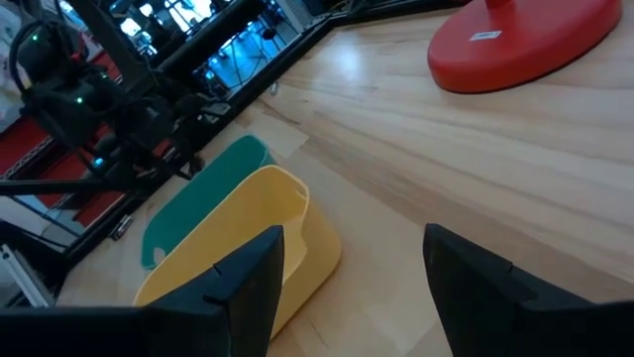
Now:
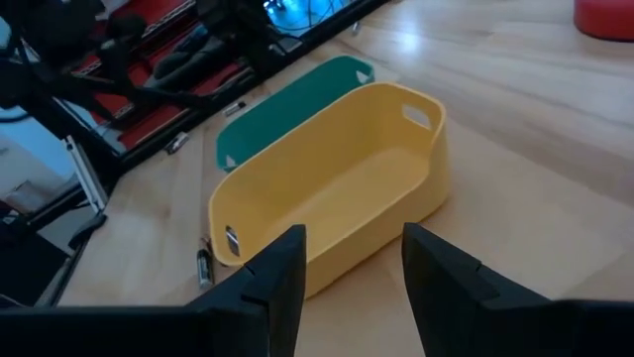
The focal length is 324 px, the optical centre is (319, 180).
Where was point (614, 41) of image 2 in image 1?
[457, 92]
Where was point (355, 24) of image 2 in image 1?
[273, 84]
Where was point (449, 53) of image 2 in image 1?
[345, 109]
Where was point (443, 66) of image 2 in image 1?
[341, 124]
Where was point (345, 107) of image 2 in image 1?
[245, 191]
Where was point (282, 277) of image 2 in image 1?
on the gripper
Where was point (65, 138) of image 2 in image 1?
[1, 246]
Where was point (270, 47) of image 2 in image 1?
[199, 117]
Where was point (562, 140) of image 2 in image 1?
[422, 191]
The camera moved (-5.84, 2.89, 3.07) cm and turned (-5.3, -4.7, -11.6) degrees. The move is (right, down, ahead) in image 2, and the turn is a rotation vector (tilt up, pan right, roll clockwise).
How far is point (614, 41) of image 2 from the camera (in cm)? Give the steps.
In image 1: (457, 92)
Lens distortion: small
With the camera's turn undone = (457, 92) rotated by (5.3, 4.7, 11.6) degrees = (513, 89)
Disparity in x = 513 - 614 = -101 px
Pixels from centre = 513 - 319 = 194 px
Depth = (focal length * move right - pixels from centre * move ahead) / disparity = (324 * (-5.84) - 194 * 3.07) / (-101) = (-1892.16 - 595.58) / (-101) = -2487.74 / (-101) = 24.6 cm
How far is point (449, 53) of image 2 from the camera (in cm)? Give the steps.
In image 1: (345, 109)
Lens distortion: small
With the camera's turn undone = (345, 109) rotated by (5.3, 4.7, 11.6) degrees = (390, 86)
Disparity in x = 390 - 449 = -59 px
Pixels from centre = 390 - 319 = 71 px
Depth = (focal length * move right - pixels from centre * move ahead) / disparity = (324 * (-5.84) - 71 * 3.07) / (-59) = (-1892.16 - 217.97) / (-59) = -2110.13 / (-59) = 35.8 cm
